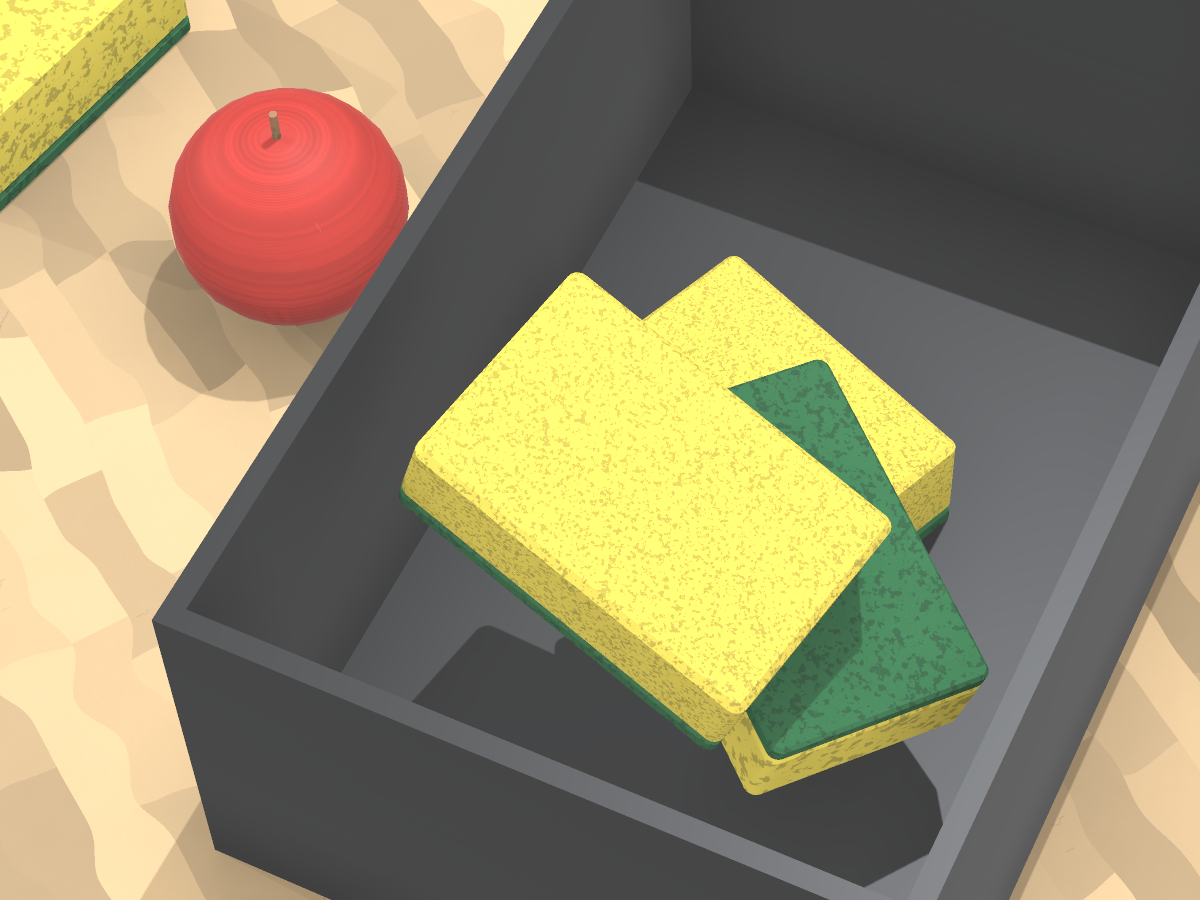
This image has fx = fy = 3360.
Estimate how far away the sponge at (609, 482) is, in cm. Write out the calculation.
Physical span: about 10.4 cm
Opposite edges: (478, 376), (803, 639)
Span in the image = sqrt((803 - 478)^2 + (639 - 376)^2) = 418 px
Distance from the camera = focal length * physical span / span in the image = 3360 * 10.4 / 418 = 83.6 cm
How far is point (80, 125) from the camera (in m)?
1.049
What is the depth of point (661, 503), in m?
0.833
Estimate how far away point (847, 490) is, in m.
0.844
